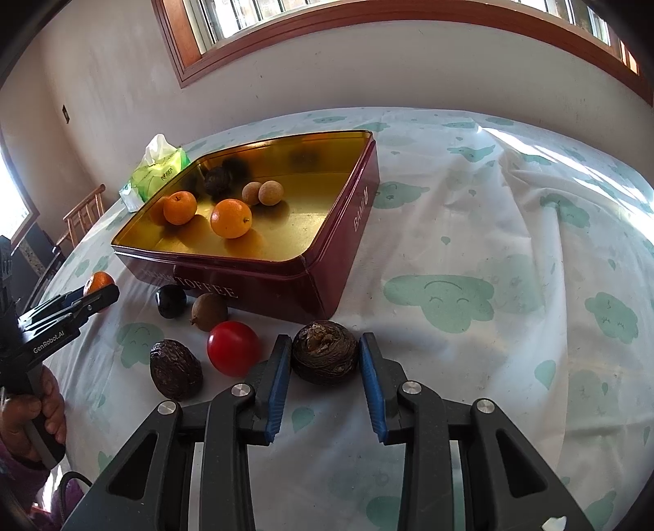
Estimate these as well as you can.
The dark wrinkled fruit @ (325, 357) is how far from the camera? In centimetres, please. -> Approx. 10.9 cm
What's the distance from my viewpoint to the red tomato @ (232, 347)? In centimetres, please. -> Approx. 11.7 cm
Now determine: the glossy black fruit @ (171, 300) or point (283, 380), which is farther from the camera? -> The glossy black fruit @ (171, 300)
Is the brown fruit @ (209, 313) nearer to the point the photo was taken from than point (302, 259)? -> No
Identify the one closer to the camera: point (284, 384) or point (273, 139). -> Point (284, 384)
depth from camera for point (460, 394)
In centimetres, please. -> Approx. 9.9 cm
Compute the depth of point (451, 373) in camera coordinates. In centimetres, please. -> Approx. 10.7 cm
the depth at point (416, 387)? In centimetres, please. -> Approx. 7.9 cm
